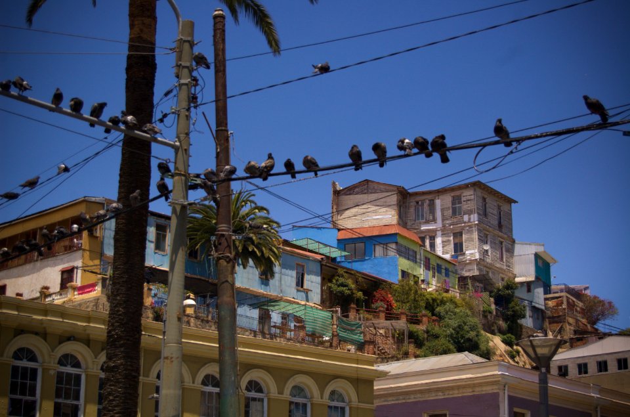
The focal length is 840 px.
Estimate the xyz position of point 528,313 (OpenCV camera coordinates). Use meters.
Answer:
(18.42, 9.05, 72.75)

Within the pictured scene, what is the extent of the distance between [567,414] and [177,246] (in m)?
22.5

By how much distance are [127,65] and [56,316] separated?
7.49 m

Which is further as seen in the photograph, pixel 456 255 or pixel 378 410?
pixel 456 255

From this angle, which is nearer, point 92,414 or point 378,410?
point 92,414

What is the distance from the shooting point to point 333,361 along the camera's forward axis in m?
27.3

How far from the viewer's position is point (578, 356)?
47844mm

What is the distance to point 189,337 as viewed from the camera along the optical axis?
23703 mm

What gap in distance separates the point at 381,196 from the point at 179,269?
183ft

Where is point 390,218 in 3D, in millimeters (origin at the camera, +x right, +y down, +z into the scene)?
(6105, 800, 68562)

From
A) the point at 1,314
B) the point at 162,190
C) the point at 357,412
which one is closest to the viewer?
the point at 162,190

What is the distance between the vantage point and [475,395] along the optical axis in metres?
28.5

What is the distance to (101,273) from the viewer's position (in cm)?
3234

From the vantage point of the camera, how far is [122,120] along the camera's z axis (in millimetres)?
14398

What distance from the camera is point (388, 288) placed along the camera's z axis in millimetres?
56062

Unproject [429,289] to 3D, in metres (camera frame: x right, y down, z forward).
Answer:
(8.49, 6.03, 62.53)

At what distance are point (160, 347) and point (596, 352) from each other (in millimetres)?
31514

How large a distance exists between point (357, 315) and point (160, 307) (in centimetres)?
2545

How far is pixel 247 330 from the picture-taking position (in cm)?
2775

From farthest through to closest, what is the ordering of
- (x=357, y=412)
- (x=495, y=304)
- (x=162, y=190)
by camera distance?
(x=495, y=304), (x=357, y=412), (x=162, y=190)

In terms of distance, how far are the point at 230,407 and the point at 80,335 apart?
8.11 m

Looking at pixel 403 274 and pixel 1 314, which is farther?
pixel 403 274

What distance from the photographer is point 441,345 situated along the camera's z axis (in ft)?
166
